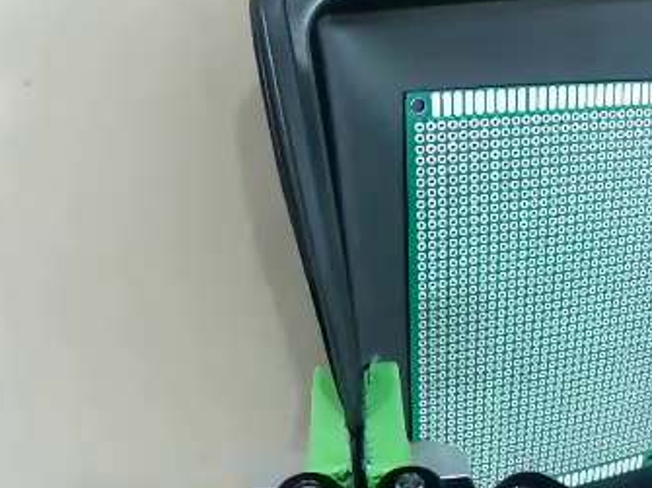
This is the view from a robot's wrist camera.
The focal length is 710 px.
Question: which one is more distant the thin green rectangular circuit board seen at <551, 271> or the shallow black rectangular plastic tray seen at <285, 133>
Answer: The farther one is the thin green rectangular circuit board.

